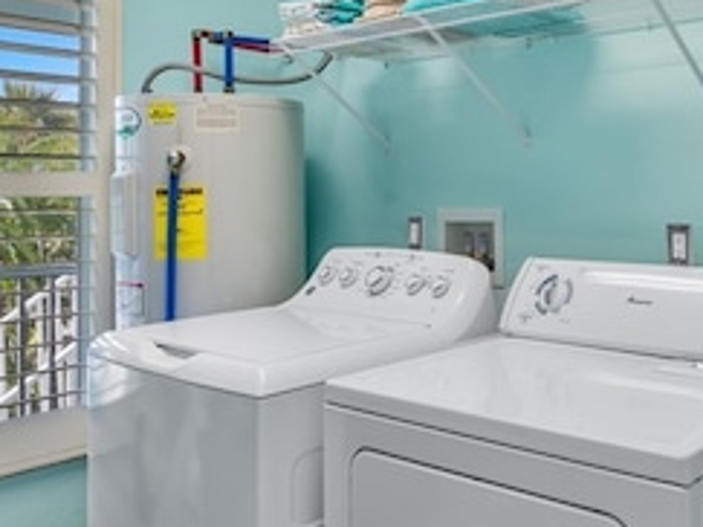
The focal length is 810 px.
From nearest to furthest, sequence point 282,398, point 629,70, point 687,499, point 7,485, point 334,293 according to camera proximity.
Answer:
point 687,499
point 282,398
point 629,70
point 334,293
point 7,485

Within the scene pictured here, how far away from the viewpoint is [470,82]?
2.48 metres

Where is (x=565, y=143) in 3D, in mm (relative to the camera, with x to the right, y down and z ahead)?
(606, -340, 2203)

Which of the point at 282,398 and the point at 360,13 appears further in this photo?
the point at 360,13

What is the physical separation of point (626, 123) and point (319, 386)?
3.38 feet

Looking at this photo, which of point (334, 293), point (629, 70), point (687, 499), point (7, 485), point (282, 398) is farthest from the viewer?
point (7, 485)

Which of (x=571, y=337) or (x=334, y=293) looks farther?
(x=334, y=293)

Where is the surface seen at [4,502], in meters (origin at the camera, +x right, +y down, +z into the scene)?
(-0.98, 0.69, 2.89)

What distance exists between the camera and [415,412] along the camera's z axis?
1493mm

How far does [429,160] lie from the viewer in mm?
2642

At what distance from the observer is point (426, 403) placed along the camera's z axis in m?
1.48

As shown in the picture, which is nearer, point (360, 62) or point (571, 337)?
point (571, 337)

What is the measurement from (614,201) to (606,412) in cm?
90

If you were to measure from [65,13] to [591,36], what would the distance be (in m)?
1.71

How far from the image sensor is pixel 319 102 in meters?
3.09

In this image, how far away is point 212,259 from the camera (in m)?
2.60

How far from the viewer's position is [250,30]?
3.24 m

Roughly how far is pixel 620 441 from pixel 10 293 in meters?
2.12

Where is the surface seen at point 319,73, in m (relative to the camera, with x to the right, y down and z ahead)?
(-0.09, -0.65, 2.83)

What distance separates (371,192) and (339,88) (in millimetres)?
422

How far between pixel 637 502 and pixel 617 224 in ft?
3.51

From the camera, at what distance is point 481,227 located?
2.46 m

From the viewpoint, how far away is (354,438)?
1619 mm
